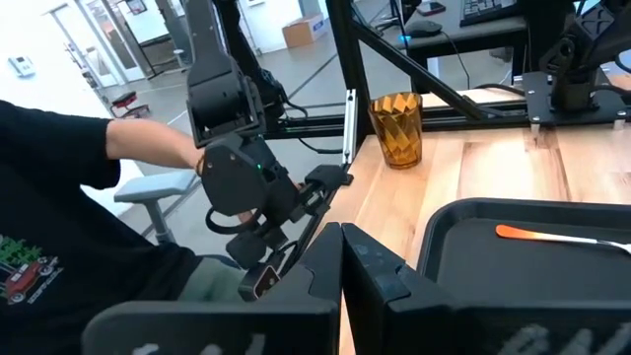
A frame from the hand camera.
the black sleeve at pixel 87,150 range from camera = 527 mm
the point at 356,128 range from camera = 657 mm
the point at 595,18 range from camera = 443 mm
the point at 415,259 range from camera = 412 mm
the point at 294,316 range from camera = 35 mm
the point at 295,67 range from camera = 4262 mm
